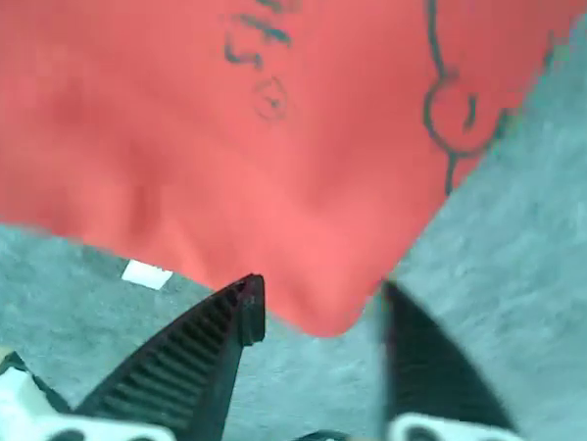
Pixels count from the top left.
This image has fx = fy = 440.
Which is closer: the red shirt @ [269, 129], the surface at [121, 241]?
The red shirt @ [269, 129]
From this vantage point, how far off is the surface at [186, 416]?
0.082 m
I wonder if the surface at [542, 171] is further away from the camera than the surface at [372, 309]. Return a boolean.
False
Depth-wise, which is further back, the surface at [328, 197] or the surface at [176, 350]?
The surface at [328, 197]
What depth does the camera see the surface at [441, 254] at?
0.189 m
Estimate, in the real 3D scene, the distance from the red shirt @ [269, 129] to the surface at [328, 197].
0.036 m
